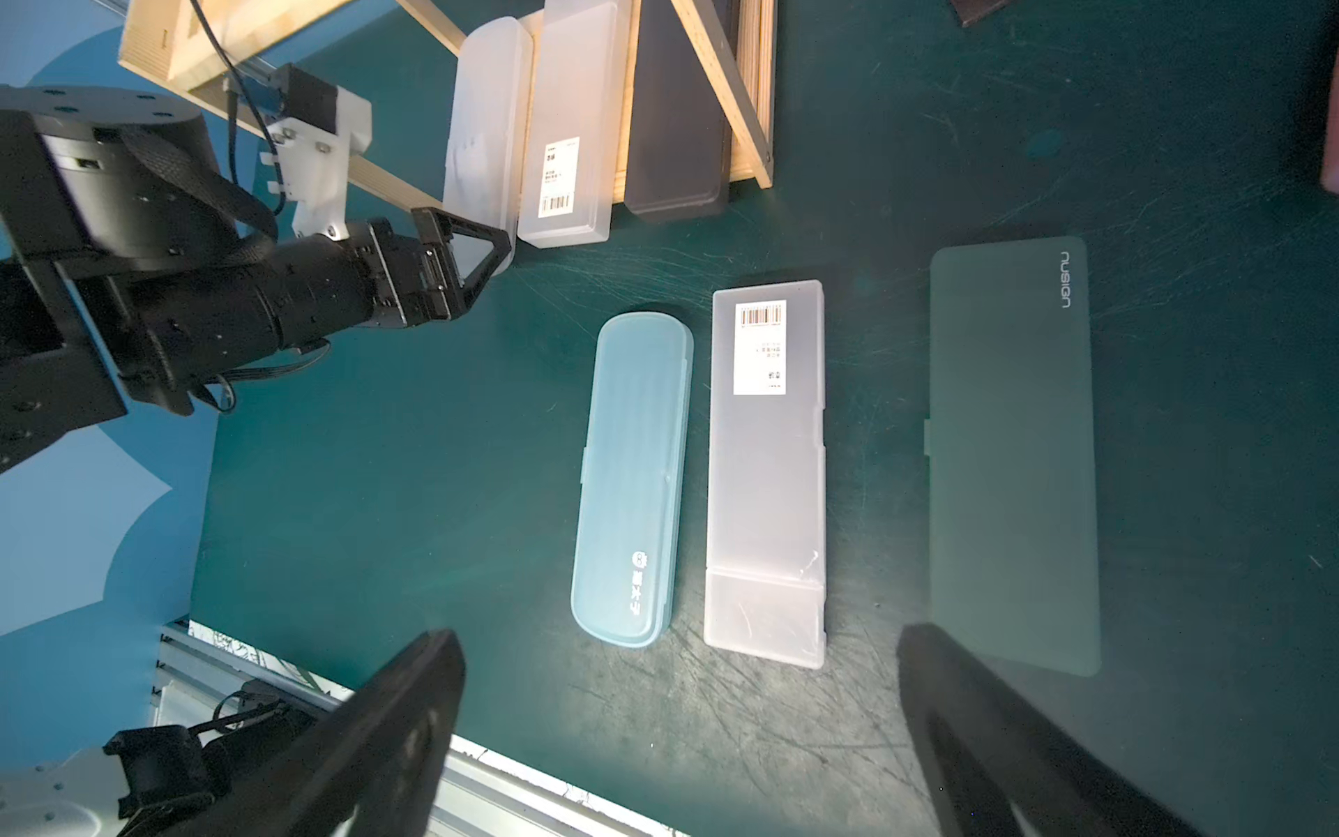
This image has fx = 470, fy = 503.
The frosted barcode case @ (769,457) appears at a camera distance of 289 millimeters.
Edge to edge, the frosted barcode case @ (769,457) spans 70 millimeters.
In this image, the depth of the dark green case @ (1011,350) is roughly 245 millimeters.
